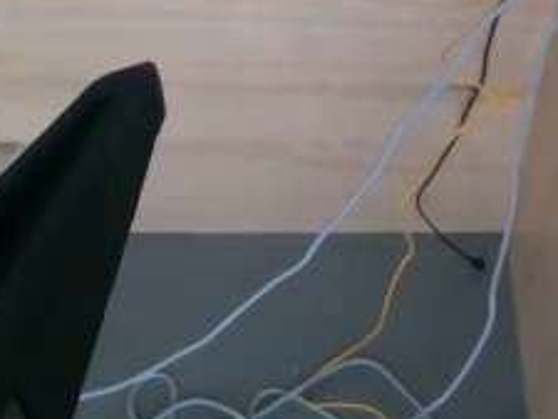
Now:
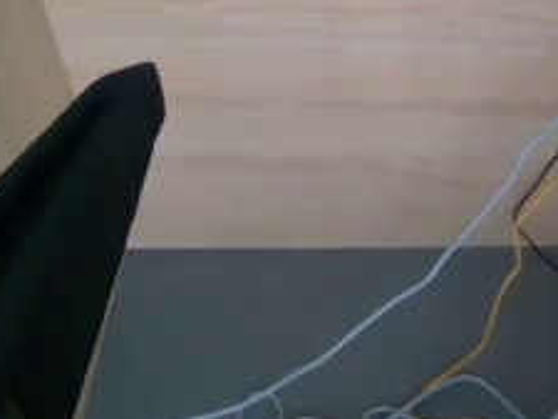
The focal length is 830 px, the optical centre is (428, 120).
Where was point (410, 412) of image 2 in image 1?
[301, 395]
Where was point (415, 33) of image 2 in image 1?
[292, 14]
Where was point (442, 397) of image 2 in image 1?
[335, 380]
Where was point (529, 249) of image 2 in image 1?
[431, 235]
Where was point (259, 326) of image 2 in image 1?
[159, 306]
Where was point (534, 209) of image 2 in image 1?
[434, 194]
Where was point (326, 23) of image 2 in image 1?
[201, 3]
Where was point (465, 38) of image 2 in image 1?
[343, 19]
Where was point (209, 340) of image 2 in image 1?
[108, 320]
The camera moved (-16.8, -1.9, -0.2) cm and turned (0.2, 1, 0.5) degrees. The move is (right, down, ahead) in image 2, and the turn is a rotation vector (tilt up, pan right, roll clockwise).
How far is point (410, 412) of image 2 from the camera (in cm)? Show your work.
Same point in image 1: (301, 395)
Lens distortion: small
Without the rotation = (301, 395) rotated by (-0.2, -1, -0.5) degrees = (288, 400)
Shift in x = 288 − 410 = -122 px
Pixels from centre = 288 − 428 = -140 px
Depth = (focal length × move right − pixels from centre × move ahead) / shift = (830 × (-16.8) − (-140) × (-0.2)) / (-122) = (-13944 − 28) / (-122) = -13972 / (-122) = 114.5 cm
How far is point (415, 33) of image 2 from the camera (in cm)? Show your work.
Same point in image 1: (292, 14)
Lens distortion: small
Without the rotation = (292, 14) rotated by (-0.2, -1, -0.5) degrees = (276, 18)
Shift in x = 276 − 415 = -139 px
Pixels from centre = 276 − 428 = -152 px
Depth = (focal length × move right − pixels from centre × move ahead) / shift = (830 × (-16.8) − (-152) × (-0.2)) / (-139) = (-13944 − 30.4) / (-139) = -13974.4 / (-139) = 100.5 cm
